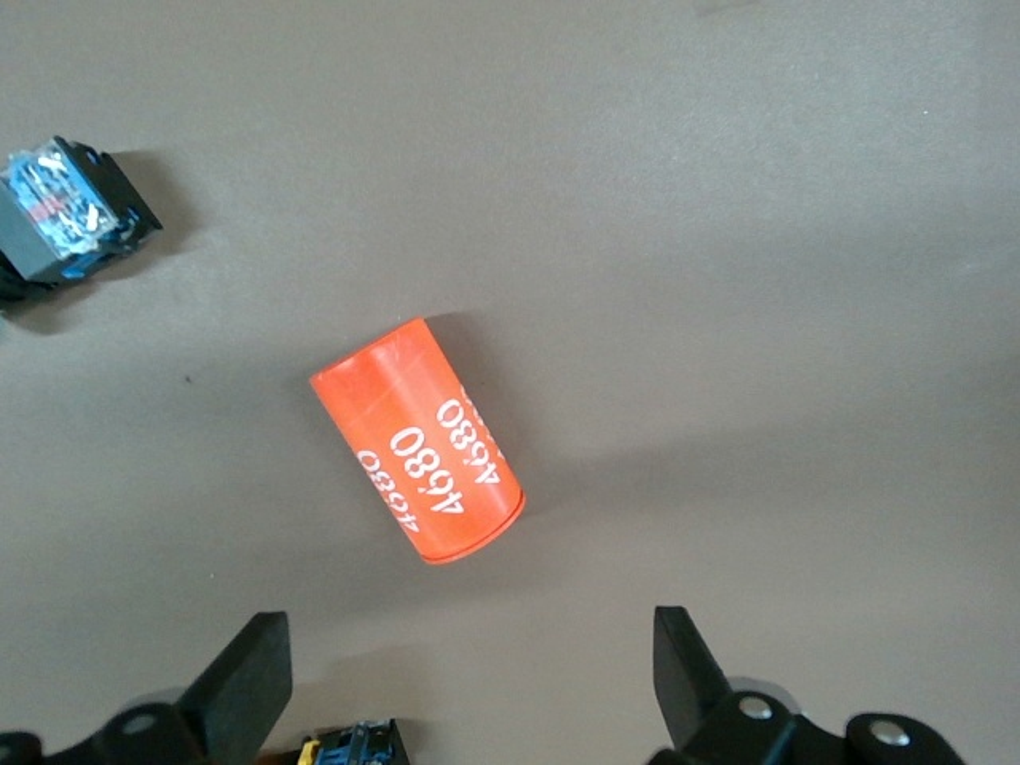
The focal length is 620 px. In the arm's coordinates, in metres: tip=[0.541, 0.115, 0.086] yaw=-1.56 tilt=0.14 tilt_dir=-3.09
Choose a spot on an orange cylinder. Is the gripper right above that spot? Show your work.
Orange cylinder: at (423, 462)
Where the gripper would land: (484, 530)
Gap right in the image ≈ -0.020 m
Gap up in the image ≈ 0.026 m
Image right, in the arm's axes = (cos(yaw), sin(yaw)) = (cos(-1.56), sin(-1.56)) = (0.011, -1.000)
Image up, in the arm's axes = (-sin(yaw), cos(yaw)) = (1.000, 0.011)
Move = gap right × image right + gap up × image up = -0.020 × (0.011, -1.000) + 0.026 × (1.000, 0.011) = (0.026, 0.020) m
Target = tip + move = (0.541, 0.115) + (0.026, 0.020) = (0.567, 0.135) m
Distance to move = √(0.026² + 0.020²) = 0.033 m
Lined up (within 0.02 m)? 0.033 ≥ 0.02, so no
